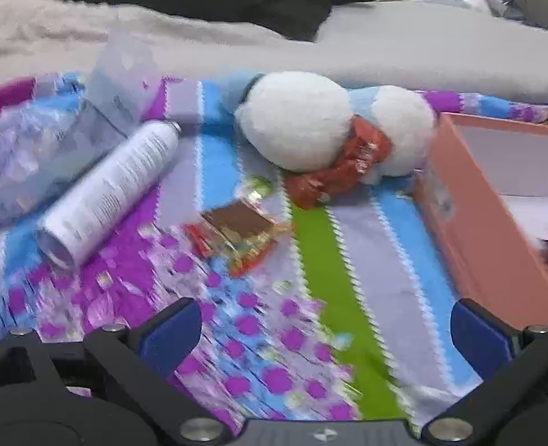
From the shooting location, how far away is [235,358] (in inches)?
13.07

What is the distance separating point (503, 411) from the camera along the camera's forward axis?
0.197 feet

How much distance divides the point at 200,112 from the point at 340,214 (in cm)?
22.2

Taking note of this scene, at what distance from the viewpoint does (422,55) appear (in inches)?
26.73

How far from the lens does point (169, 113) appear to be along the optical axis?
0.51m

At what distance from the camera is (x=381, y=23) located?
0.81 m

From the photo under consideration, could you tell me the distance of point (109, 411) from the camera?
0.207 ft

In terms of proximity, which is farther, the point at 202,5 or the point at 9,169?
the point at 202,5

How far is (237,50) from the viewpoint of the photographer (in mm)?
624

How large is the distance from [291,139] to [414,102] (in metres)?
0.15

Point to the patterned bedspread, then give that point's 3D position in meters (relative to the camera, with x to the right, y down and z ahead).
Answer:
[361,302], at (0.080, 0.074, 0.383)

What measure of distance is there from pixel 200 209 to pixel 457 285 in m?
0.28

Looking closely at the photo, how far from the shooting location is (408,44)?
72.2 centimetres

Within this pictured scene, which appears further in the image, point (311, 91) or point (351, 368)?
point (311, 91)

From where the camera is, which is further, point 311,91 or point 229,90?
point 229,90

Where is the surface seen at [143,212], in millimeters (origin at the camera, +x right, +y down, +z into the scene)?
(-141, -10, 442)

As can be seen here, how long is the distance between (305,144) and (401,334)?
0.23 meters

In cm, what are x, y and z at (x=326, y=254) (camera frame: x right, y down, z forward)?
(5.2, 3.2, 42.3)
